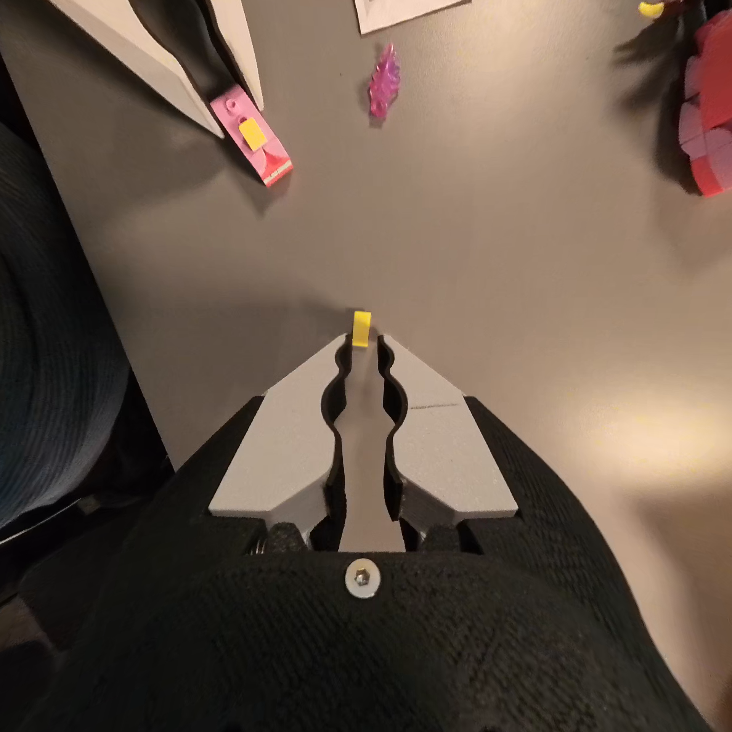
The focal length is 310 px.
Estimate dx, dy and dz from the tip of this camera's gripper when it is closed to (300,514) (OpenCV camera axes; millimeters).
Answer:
(-14, 46, -85)

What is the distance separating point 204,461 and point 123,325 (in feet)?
0.453

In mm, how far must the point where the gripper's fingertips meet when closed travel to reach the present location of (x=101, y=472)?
294

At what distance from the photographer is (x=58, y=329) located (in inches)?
7.91

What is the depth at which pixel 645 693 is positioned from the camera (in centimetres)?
4.1

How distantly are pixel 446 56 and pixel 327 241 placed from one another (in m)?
0.095

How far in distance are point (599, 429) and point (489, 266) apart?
3.85 inches

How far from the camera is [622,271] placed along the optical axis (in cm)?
14.2

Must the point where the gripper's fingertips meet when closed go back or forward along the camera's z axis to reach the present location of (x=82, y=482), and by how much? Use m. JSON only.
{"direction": "forward", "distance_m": 0.129}

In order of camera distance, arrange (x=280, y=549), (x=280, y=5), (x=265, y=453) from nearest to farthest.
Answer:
(x=280, y=549) → (x=265, y=453) → (x=280, y=5)

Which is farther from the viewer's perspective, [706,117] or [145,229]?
[145,229]

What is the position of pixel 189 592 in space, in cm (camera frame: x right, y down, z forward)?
(-2.8, 3.6, 4.9)

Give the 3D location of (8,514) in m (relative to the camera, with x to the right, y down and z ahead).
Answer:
(-0.250, 0.104, 0.215)

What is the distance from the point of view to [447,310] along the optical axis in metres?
0.151

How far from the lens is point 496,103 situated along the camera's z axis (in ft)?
0.451

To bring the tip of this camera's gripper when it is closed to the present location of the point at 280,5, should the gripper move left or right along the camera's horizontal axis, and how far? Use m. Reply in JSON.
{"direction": "left", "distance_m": 0.039}

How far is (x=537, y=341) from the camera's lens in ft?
0.491

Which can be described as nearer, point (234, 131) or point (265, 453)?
point (265, 453)

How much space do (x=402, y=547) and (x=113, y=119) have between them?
0.267 metres

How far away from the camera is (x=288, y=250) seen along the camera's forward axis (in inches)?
6.07

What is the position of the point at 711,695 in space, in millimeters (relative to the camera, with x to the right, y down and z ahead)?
(186, 177, 165)

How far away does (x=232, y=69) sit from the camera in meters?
0.130

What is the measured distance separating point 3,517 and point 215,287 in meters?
0.232

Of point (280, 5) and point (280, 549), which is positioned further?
point (280, 5)

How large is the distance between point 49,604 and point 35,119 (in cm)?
38.7

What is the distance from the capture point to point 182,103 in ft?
0.419

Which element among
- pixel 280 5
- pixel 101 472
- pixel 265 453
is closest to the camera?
pixel 265 453
